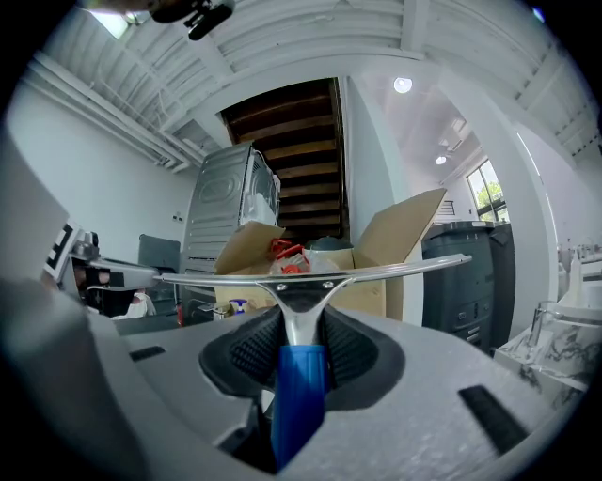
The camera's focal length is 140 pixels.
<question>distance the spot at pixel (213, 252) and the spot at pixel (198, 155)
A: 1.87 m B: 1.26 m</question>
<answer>A</answer>
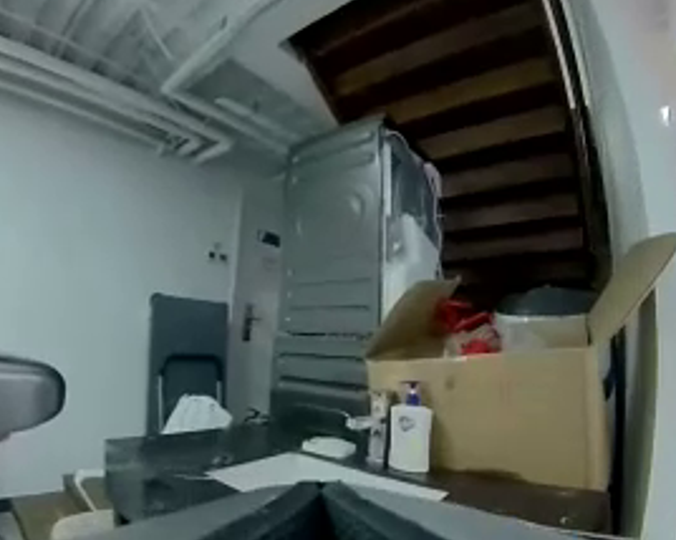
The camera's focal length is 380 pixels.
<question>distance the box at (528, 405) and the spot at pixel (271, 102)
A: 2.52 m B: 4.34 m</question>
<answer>A</answer>
